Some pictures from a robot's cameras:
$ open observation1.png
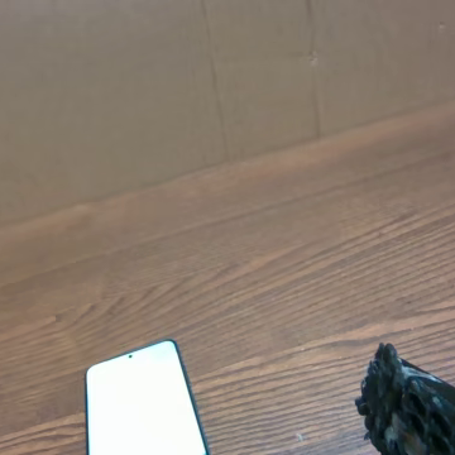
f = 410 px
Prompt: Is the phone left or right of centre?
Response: left

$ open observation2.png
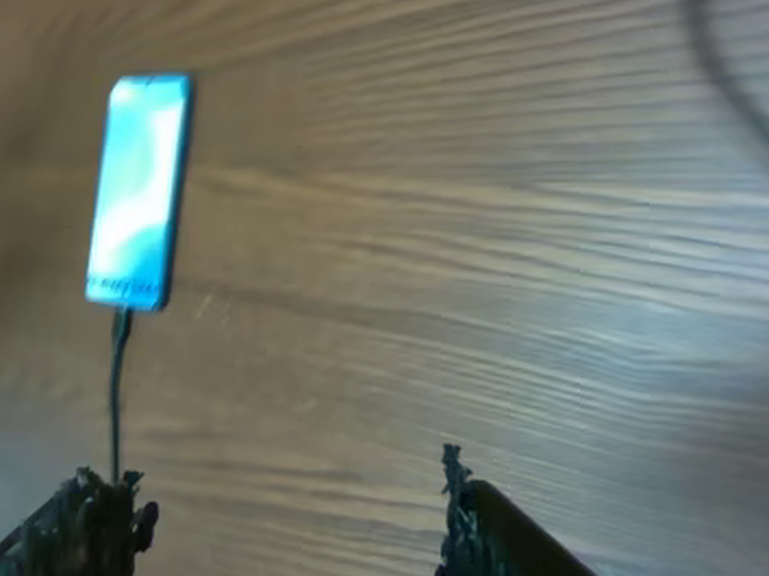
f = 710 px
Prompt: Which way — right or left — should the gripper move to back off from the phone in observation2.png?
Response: right

